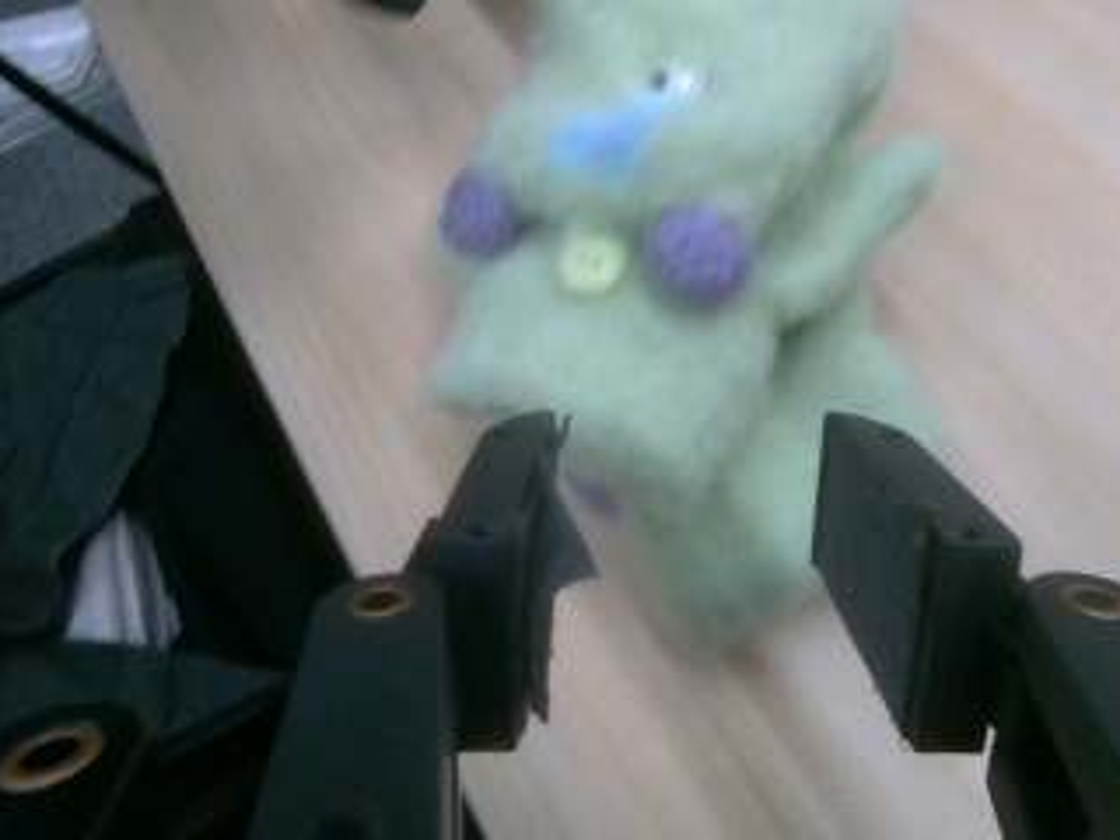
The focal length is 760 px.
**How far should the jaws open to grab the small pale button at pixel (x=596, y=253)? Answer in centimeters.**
1.1 centimetres

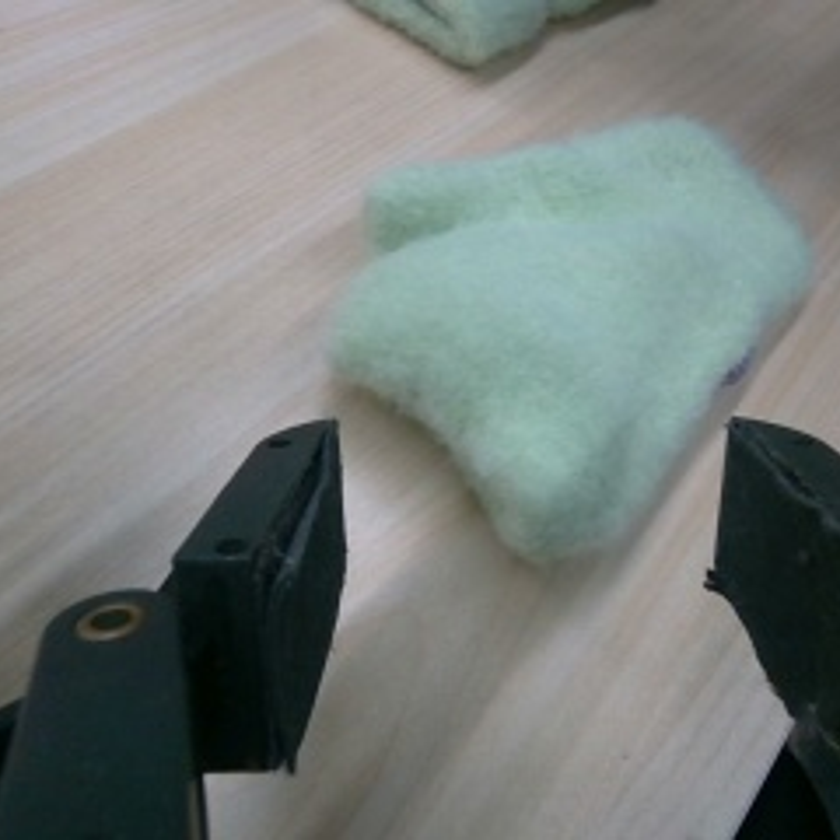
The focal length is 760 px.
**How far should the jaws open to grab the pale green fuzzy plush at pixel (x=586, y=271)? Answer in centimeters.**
7.3 centimetres

